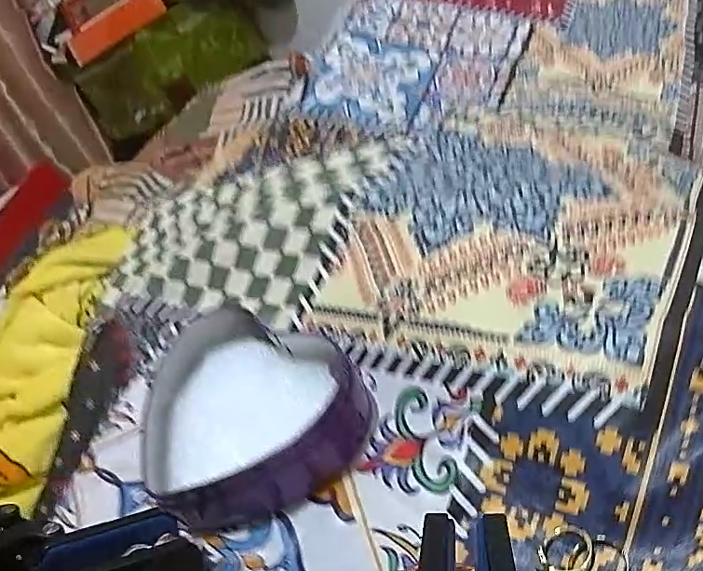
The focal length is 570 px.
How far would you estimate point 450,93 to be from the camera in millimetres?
554

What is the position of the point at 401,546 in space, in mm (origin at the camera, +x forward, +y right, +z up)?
(195, 17, -95)

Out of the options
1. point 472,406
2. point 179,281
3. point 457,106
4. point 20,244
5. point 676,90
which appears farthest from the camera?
point 20,244

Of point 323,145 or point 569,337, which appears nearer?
point 569,337

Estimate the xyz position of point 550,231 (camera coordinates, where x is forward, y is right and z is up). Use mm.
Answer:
(248, 88, 26)

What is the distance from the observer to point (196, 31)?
4.990ft

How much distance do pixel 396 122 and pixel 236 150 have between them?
0.722 feet

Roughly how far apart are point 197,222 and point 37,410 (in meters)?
0.237

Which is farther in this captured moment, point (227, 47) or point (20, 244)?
point (227, 47)

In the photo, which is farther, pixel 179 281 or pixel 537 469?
pixel 179 281

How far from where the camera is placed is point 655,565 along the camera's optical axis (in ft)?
0.517

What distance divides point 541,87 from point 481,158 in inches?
9.33

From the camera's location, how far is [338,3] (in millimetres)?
1564

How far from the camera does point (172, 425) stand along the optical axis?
24.5 cm

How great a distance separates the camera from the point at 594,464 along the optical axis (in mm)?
182

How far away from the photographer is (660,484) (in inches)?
6.61

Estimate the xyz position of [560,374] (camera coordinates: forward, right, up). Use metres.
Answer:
(0.198, 0.076, -0.032)

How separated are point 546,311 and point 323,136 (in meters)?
0.374

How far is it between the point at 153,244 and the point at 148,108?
129.9 centimetres

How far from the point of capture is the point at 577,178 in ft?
0.919

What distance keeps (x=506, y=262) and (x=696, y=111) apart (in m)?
0.336

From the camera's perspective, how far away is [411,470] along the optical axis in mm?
217

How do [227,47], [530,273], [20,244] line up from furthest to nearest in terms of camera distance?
[227,47], [20,244], [530,273]
